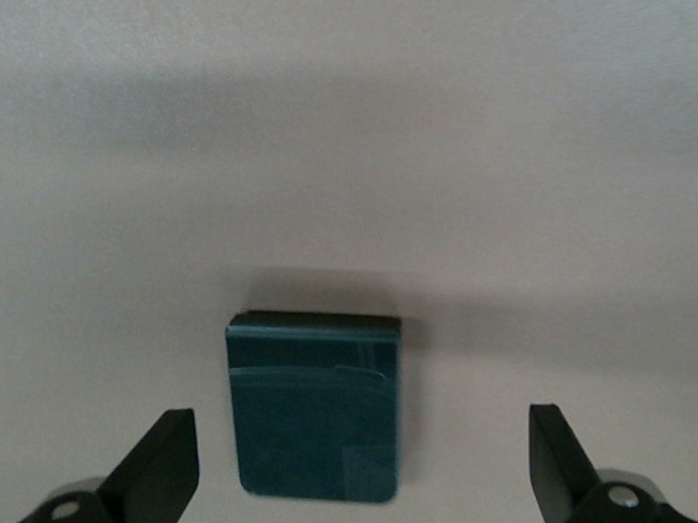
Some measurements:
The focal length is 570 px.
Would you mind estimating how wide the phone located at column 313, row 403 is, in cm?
6.8 centimetres

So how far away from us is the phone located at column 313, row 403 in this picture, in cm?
22.9 centimetres

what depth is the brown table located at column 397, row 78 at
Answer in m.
0.212 metres

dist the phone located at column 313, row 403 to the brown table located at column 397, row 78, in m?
0.134 metres

